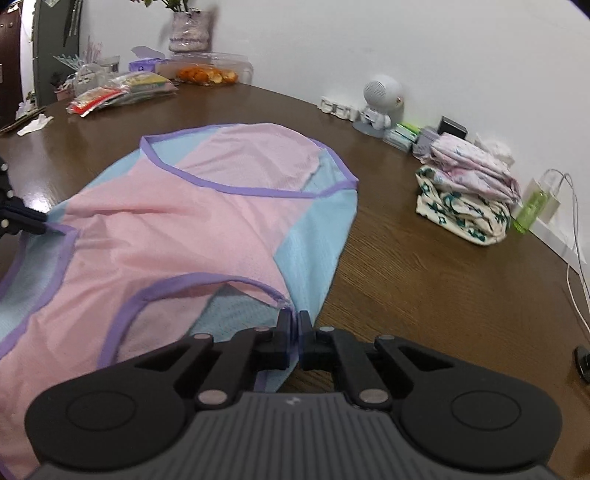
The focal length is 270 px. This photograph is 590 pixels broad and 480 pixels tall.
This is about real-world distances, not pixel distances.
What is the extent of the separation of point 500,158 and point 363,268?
36.7 cm

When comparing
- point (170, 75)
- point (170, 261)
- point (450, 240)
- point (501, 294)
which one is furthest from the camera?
point (170, 75)

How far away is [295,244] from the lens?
0.231 m

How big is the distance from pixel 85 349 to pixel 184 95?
622mm

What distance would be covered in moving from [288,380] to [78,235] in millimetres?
214

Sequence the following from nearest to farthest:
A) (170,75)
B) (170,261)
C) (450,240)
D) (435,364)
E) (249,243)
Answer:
(435,364)
(170,261)
(249,243)
(450,240)
(170,75)

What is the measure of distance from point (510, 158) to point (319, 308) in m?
0.443

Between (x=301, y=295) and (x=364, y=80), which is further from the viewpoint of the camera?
(x=364, y=80)

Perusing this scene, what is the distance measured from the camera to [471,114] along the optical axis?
16.36 inches

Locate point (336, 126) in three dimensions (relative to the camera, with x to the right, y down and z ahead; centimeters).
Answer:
(8.2, -24.9, 51.0)

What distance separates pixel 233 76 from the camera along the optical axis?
2.192 feet

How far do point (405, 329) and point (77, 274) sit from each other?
0.257 metres

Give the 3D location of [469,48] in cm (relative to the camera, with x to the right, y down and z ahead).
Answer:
(34.0, -39.3, 34.3)

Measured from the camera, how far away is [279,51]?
23.70 inches

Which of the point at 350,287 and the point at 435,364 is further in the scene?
the point at 350,287

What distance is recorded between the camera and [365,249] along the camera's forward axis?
25.2 cm

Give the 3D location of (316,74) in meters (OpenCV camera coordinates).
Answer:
(0.052, -0.437, 0.583)

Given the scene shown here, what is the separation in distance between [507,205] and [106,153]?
553 millimetres

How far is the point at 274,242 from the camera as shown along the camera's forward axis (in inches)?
8.93

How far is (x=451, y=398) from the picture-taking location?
50 millimetres

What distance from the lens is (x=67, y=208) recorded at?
20.1cm

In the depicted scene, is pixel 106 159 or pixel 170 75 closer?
pixel 106 159

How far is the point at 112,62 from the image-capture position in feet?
1.709
